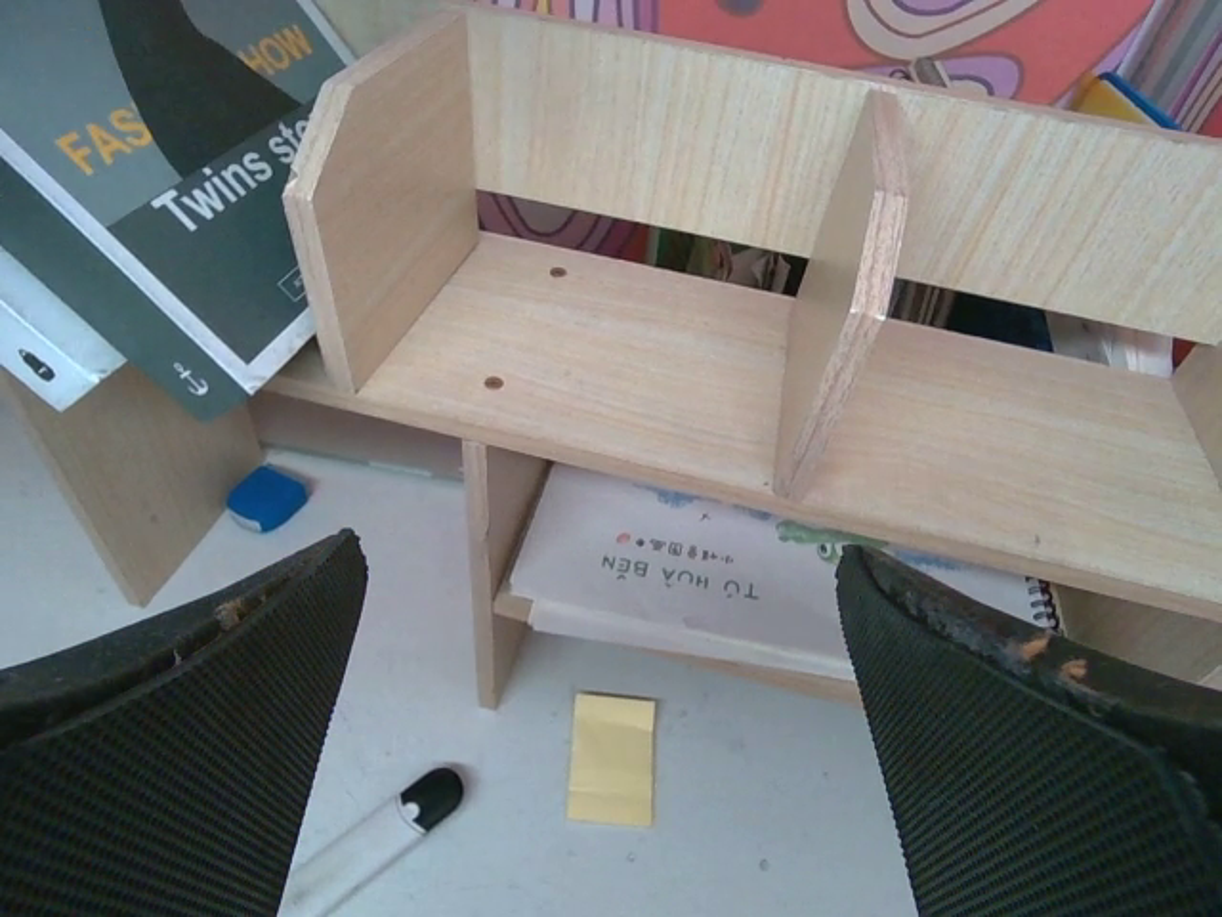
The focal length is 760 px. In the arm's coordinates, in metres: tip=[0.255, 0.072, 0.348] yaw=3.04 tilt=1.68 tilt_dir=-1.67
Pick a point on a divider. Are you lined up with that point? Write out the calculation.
Divider: at (842, 304)
Where the gripper would land if lowered straight down: (573, 764)
Error right in the image ≈ 0.079 m
Error up in the image ≈ 0.120 m
Image right, in the arm's axes = (cos(yaw), sin(yaw)) = (cos(3.04), sin(3.04)) = (-0.995, 0.101)
Image up, in the arm's axes = (-sin(yaw), cos(yaw)) = (-0.101, -0.995)
Move = error right × image right + error up × image up = 0.079 × (-0.995, 0.101) + 0.120 × (-0.101, -0.995) = (-0.091, -0.111) m
New position = tip + move = (0.255, 0.072) + (-0.091, -0.111) = (0.164, -0.039) m
Distance to move = √((-0.091)² + (-0.111)²) = 0.144 m
Lined up (within 0.02 m)? 0.144 ≥ 0.02, so no
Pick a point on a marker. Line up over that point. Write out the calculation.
Marker: at (375, 841)
Where the gripper would land if lowered straight down: (573, 764)
Error right in the image ≈ -0.098 m
Error up in the image ≈ 0.057 m (as if seen from straight overhead; perspective puts the point's pixel below the landing spot)
Image right, in the arm's axes = (cos(yaw), sin(yaw)) = (cos(3.04), sin(3.04)) = (-0.995, 0.101)
Image up, in the arm's axes = (-sin(yaw), cos(yaw)) = (-0.101, -0.995)
Move = error right × image right + error up × image up = -0.098 × (-0.995, 0.101) + 0.057 × (-0.101, -0.995) = (0.092, -0.067) m
New position = tip + move = (0.255, 0.072) + (0.092, -0.067) = (0.347, 0.005) m
Distance to move = √(0.092² + (-0.067)²) = 0.114 m
Lined up before the move (within 0.02 m)? 0.114 ≥ 0.02, so no
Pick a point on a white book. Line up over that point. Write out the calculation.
White book: at (634, 564)
Where the gripper would land if lowered straight down: (573, 764)
Error right in the image ≈ 0.033 m
Error up in the image ≈ 0.160 m
Image right, in the arm's axes = (cos(yaw), sin(yaw)) = (cos(3.04), sin(3.04)) = (-0.995, 0.101)
Image up, in the arm's axes = (-sin(yaw), cos(yaw)) = (-0.101, -0.995)
Move = error right × image right + error up × image up = 0.033 × (-0.995, 0.101) + 0.160 × (-0.101, -0.995) = (-0.049, -0.156) m
New position = tip + move = (0.255, 0.072) + (-0.049, -0.156) = (0.206, -0.084) m
Distance to move = √((-0.049)² + (-0.156)²) = 0.164 m
Lined up before the move (within 0.02 m)? 0.164 ≥ 0.02, so no
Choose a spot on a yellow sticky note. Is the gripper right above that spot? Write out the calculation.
Yellow sticky note: at (613, 726)
Where the gripper would land if lowered straight down: (573, 764)
Error right in the image ≈ 0.035 m
Error up in the image ≈ 0.133 m
Image right, in the arm's axes = (cos(yaw), sin(yaw)) = (cos(3.04), sin(3.04)) = (-0.995, 0.101)
Image up, in the arm's axes = (-sin(yaw), cos(yaw)) = (-0.101, -0.995)
Move = error right × image right + error up × image up = 0.035 × (-0.995, 0.101) + 0.133 × (-0.101, -0.995) = (-0.048, -0.129) m
New position = tip + move = (0.255, 0.072) + (-0.048, -0.129) = (0.207, -0.057) m
Distance to move = √((-0.048)² + (-0.129)²) = 0.138 m
Lined up (within 0.02 m)? 0.138 ≥ 0.02, so no
